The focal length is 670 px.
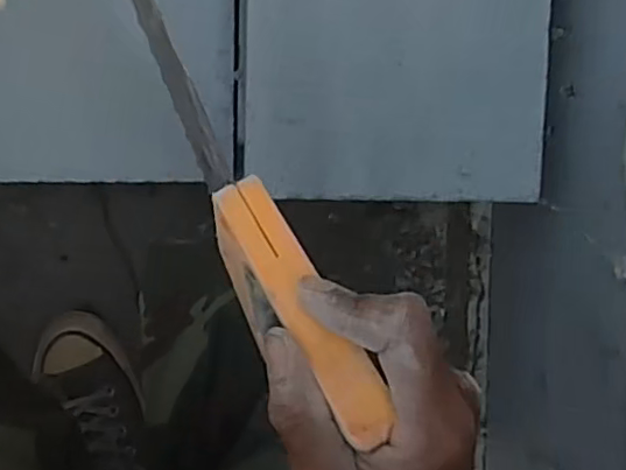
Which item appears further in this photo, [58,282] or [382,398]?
[58,282]

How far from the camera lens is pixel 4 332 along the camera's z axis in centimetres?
63.8

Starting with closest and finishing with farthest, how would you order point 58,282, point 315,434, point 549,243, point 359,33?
point 315,434
point 359,33
point 549,243
point 58,282

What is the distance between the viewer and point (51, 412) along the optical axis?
1.203ft

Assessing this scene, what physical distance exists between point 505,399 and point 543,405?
71 mm

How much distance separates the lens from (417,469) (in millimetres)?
241

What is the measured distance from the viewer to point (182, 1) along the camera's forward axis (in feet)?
1.575

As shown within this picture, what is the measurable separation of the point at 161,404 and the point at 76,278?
276mm

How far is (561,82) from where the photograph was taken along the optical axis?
50.4cm

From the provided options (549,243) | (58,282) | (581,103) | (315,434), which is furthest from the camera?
(58,282)

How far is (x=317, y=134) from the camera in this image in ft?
1.428

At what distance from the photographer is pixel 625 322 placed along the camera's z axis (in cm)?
45.3

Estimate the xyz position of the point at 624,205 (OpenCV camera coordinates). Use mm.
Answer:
(195, -21, 443)

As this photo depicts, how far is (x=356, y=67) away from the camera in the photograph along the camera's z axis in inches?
16.98

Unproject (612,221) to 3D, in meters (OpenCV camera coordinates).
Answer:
(0.193, -0.011, 0.456)

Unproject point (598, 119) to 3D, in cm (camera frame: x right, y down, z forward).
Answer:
(19.1, -8.0, 46.4)

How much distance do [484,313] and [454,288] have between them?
52 millimetres

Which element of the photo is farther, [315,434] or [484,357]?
[484,357]

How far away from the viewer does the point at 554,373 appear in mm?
538

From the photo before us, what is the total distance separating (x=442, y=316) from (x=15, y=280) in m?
0.426

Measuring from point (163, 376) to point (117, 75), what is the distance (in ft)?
0.729

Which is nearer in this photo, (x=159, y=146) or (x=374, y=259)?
(x=159, y=146)

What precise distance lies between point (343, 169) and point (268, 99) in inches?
2.65
